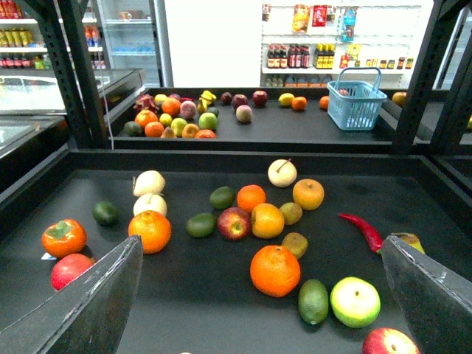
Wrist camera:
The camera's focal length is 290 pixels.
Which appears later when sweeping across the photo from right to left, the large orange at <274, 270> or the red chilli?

the large orange

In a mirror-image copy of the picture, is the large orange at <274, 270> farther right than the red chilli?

yes

